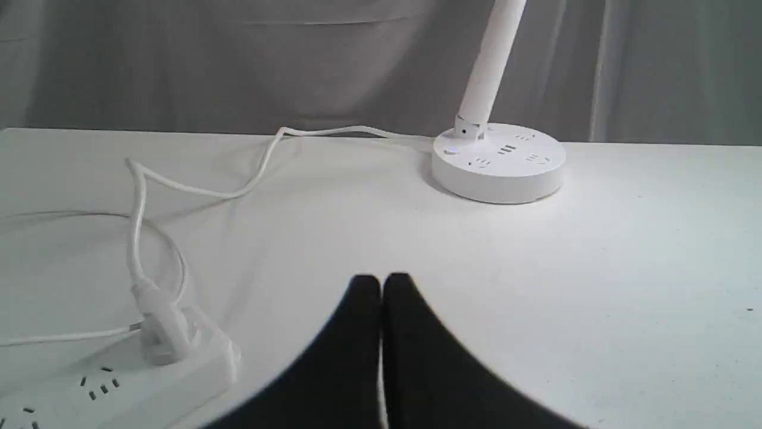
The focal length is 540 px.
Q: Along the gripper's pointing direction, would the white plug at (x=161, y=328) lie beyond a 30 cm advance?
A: no
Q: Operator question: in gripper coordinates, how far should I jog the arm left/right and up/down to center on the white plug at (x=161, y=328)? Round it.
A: You'd move 5 in left and 5 in down.
